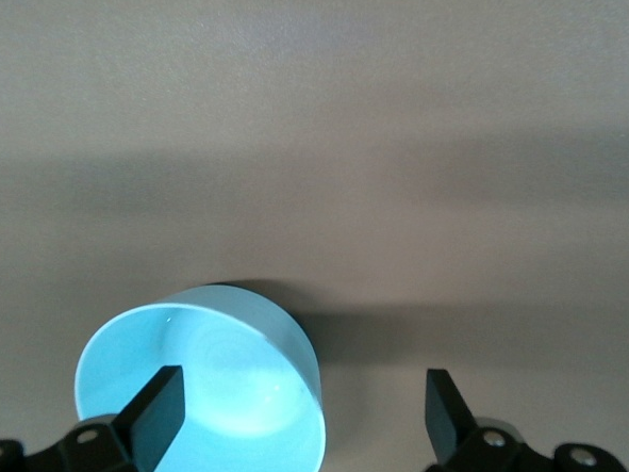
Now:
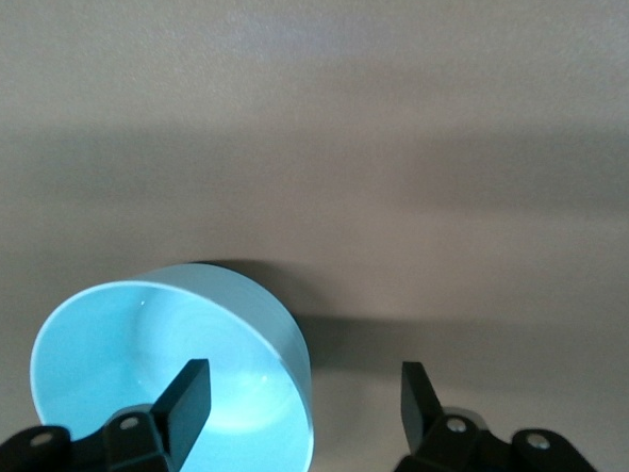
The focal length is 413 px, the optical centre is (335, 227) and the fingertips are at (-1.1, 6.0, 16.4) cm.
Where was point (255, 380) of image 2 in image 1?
[270, 388]
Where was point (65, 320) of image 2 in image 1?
[100, 345]
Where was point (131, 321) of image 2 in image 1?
[159, 341]
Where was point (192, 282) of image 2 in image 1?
[209, 301]
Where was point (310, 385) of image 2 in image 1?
[321, 385]
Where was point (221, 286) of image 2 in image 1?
[236, 303]
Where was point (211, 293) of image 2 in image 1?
[226, 309]
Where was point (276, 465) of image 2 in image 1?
[291, 465]
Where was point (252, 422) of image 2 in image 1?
[268, 426]
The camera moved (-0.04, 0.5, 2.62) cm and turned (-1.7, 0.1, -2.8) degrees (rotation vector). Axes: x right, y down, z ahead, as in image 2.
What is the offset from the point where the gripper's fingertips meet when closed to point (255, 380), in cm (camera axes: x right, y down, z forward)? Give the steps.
In image 1: (270, 388)
Lens distortion: small
Corrected for the turn = (270, 388) rotated by (1.7, -0.1, 2.8) degrees = (263, 371)
Parallax in y = 371 - 380 = -9 px, too small to triangulate
Estimated depth: about 19.8 cm
Right of the camera = (x - centre x) * depth / focal length = (255 - 335) * 19.8 / 413 = -3.8 cm
Down from the camera = (y - centre y) * depth / focal length = (380 - 227) * 19.8 / 413 = 7.3 cm
Offset = (right, down, depth) - fingertips = (-3.8, 7.3, 19.8) - (-1.1, 6.0, 16.4) = (-2.7, 1.3, 3.4) cm
Between the fingers? no
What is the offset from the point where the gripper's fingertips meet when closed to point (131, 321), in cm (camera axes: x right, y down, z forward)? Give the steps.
In image 1: (159, 341)
Lens distortion: small
Corrected for the turn = (159, 341) rotated by (1.7, -0.1, 2.8) degrees = (154, 319)
Parallax in x = 154 - 131 = 23 px
Pixels from centre = 154 - 335 = -181 px
Depth = (focal length * move right - pixels from centre * move ahead) / parallax = (413 * (-0.04) - (-181) * 2.62) / 23 = (-16.52 - (-474.22)) / 23 = 457.7 / 23 = 19.9 cm
Right of the camera = (x - centre x) * depth / focal length = (131 - 335) * 19.9 / 413 = -9.8 cm
Down from the camera = (y - centre y) * depth / focal length = (321 - 227) * 19.9 / 413 = 4.5 cm
Offset = (right, down, depth) - fingertips = (-9.8, 4.5, 19.9) - (-1.1, 6.0, 16.4) = (-8.7, -1.5, 3.5) cm
Between the fingers? no
